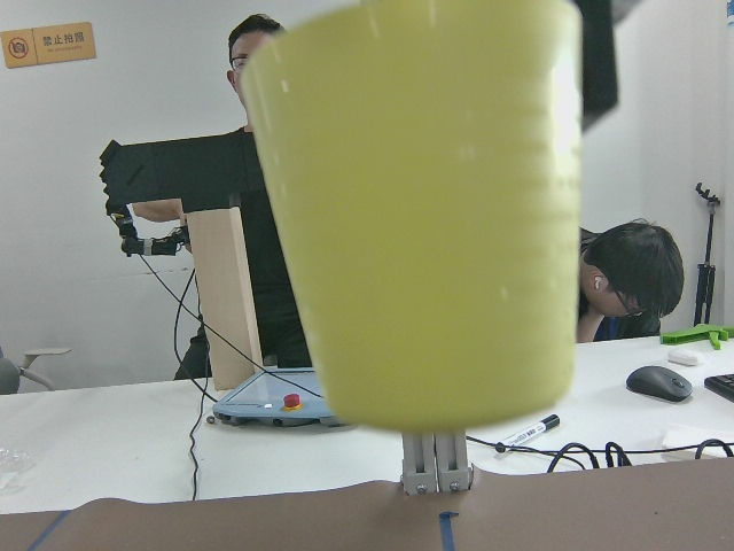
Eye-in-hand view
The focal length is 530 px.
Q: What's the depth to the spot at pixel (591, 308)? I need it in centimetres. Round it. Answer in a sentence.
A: Its depth is about 144 centimeters.
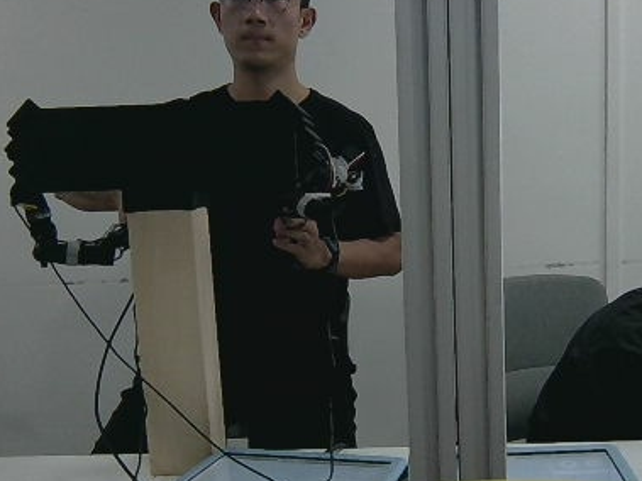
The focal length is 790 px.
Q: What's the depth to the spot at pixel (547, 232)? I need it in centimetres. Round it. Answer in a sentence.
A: Its depth is about 246 centimeters.
